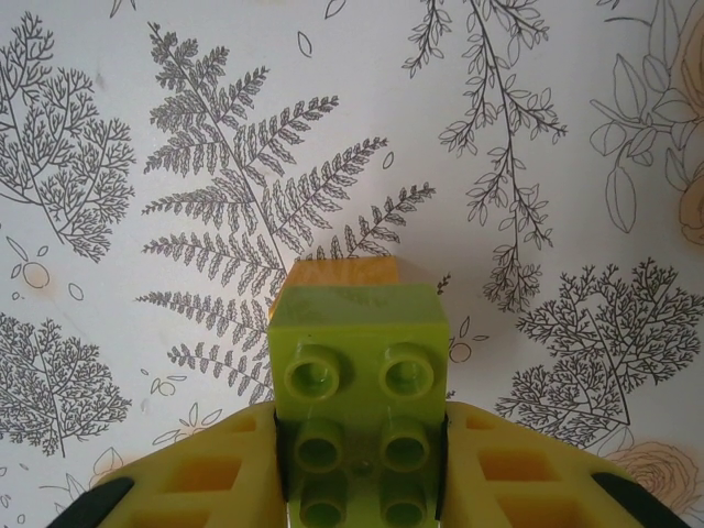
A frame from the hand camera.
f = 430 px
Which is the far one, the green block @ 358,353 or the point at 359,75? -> The point at 359,75
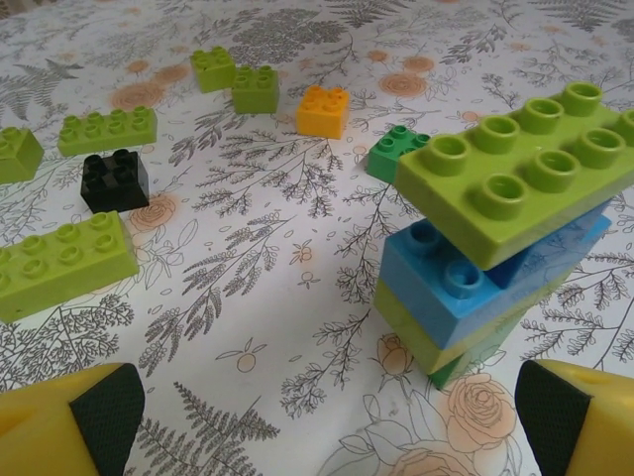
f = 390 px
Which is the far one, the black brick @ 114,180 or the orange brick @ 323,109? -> The orange brick
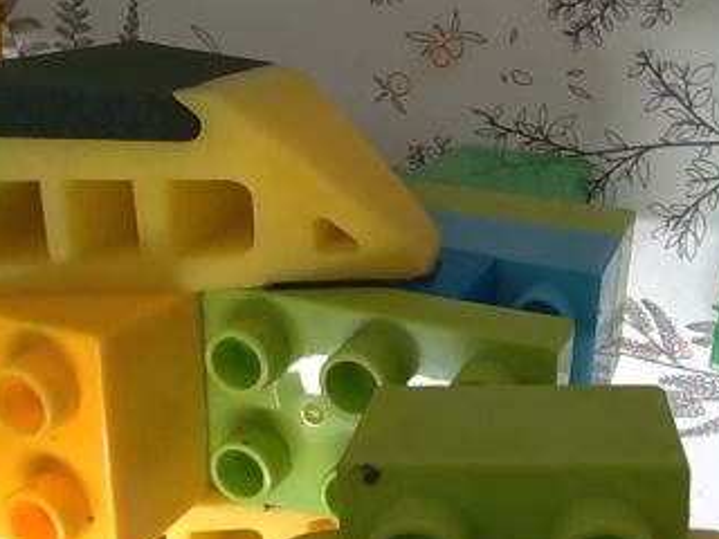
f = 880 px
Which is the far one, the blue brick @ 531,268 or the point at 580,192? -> The point at 580,192
